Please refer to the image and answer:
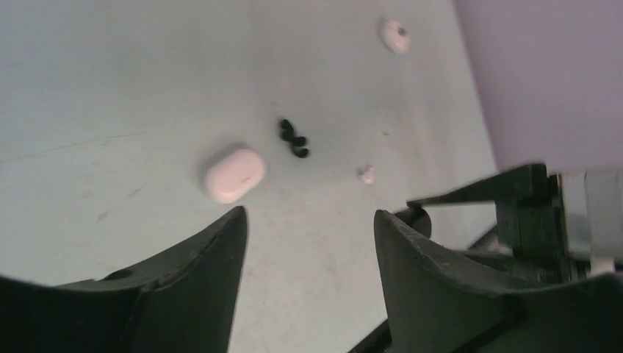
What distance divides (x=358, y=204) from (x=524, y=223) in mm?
231

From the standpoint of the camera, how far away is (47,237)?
236mm

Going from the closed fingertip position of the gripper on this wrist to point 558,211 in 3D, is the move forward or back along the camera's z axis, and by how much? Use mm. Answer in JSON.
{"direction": "forward", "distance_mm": 41}

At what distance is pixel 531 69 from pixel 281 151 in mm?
615

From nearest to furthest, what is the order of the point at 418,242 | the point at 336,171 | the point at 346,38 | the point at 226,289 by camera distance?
the point at 418,242, the point at 226,289, the point at 336,171, the point at 346,38

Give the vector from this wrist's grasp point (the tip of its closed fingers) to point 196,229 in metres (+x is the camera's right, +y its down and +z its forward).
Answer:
(-0.110, 0.033, 0.154)

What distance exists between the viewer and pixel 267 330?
33.3 cm

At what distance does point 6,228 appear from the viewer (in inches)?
8.79

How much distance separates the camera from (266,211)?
1.156 ft

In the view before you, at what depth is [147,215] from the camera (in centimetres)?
27.9

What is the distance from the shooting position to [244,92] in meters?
0.35

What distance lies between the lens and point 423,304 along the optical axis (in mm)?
89

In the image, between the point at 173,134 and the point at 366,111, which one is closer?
the point at 173,134

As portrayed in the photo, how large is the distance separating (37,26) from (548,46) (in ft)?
2.66

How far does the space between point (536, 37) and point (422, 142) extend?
0.36 m

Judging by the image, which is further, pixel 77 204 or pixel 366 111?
pixel 366 111

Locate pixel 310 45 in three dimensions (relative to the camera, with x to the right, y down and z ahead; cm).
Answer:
(-0.5, -17.7, 42.6)

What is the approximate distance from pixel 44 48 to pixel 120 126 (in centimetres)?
7.8

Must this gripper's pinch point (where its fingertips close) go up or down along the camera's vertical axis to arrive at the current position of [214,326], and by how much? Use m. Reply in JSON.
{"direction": "down", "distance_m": 0.038}

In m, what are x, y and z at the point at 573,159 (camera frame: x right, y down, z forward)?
(0.545, -0.038, 0.656)

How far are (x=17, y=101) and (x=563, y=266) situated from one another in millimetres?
392

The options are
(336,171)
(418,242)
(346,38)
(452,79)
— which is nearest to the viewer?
(418,242)

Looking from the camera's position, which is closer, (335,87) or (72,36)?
(72,36)

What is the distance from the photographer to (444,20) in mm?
675

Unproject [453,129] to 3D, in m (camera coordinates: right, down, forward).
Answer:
(0.281, -0.095, 0.633)

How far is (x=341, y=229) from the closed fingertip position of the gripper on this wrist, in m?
0.27

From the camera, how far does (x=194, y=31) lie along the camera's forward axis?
12.92 inches
